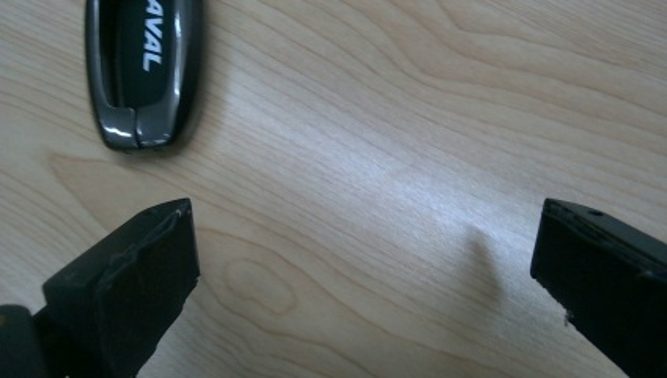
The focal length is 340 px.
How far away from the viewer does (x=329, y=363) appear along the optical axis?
0.105 m

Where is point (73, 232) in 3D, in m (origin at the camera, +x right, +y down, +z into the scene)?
(-0.089, 0.015, 0.116)

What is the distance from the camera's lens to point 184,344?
0.350 ft

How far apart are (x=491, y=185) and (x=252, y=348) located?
95mm

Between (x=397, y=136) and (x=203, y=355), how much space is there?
96 millimetres

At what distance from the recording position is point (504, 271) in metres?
0.110

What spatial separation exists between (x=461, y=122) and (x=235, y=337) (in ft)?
0.348

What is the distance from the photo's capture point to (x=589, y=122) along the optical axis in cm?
12.3

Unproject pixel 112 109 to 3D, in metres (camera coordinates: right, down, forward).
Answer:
(-0.071, -0.026, 0.110)

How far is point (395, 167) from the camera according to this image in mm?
120

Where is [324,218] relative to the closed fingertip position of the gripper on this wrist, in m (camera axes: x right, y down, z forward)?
(-0.012, 0.003, 0.003)

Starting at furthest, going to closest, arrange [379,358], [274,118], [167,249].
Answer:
[274,118], [379,358], [167,249]

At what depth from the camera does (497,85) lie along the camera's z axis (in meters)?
0.127

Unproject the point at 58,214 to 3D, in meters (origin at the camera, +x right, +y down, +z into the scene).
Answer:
(-0.095, 0.009, 0.118)

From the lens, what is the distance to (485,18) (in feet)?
0.440

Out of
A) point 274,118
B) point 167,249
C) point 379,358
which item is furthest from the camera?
point 274,118

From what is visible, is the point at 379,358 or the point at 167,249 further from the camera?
the point at 379,358

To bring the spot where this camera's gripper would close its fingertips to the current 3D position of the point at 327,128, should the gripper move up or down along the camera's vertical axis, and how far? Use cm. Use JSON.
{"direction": "up", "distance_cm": 2.8}

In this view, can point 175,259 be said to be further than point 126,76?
No

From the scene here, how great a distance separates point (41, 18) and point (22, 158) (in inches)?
2.38

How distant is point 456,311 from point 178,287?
0.269 feet

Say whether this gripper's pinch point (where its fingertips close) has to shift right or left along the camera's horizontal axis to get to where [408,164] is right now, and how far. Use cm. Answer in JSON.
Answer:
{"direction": "right", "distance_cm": 1.8}

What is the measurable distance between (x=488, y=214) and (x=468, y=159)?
0.066ft

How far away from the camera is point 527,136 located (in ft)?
0.399

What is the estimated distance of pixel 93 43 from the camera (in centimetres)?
11.5

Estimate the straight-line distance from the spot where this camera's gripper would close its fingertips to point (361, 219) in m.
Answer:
0.005
